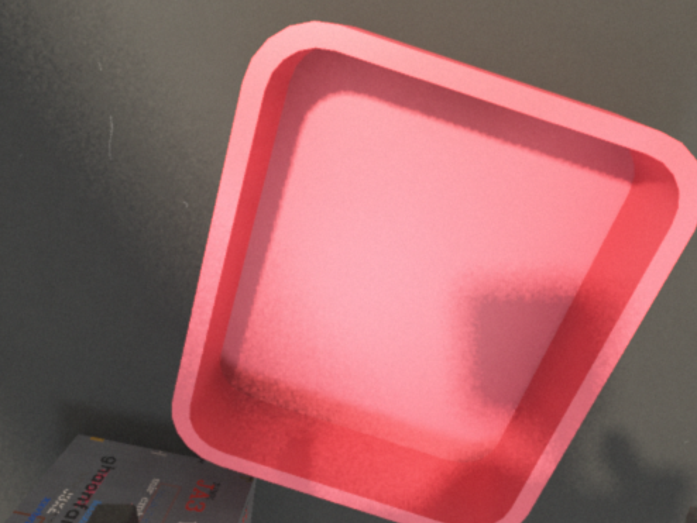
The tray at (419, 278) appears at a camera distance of 0.24 meters.
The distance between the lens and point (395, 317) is 0.25 meters.
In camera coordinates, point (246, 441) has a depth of 0.25 meters.
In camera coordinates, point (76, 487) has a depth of 0.27 meters.
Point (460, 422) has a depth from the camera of 0.27 meters.
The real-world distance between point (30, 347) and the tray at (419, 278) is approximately 0.19 meters.
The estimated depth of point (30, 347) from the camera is 0.28 meters.
